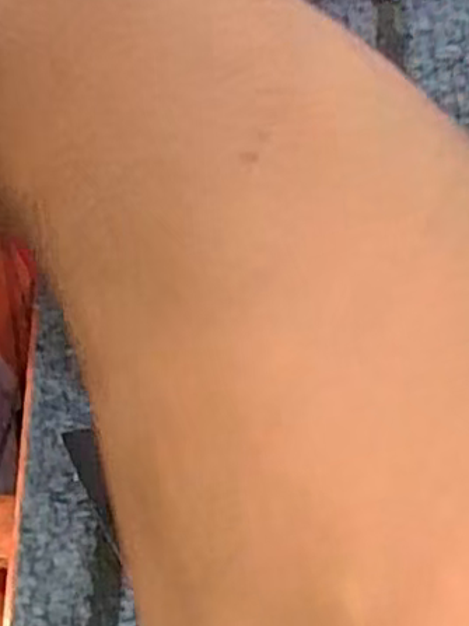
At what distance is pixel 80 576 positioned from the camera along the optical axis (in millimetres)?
173

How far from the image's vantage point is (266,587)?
7.8 cm

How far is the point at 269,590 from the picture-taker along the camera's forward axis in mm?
77

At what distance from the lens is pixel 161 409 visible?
92 millimetres

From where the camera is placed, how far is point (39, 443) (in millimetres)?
187

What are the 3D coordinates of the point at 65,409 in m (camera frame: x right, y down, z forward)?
(-0.037, 0.022, 0.189)

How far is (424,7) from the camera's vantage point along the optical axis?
0.791ft

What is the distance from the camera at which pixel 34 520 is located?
0.179 m

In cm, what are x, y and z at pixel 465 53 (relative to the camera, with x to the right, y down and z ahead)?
(6.4, -7.1, 23.2)

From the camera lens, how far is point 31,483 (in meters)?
0.183

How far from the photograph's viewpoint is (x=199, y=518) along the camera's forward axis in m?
0.084

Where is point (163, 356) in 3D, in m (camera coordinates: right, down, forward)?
(-0.008, 0.005, 0.092)
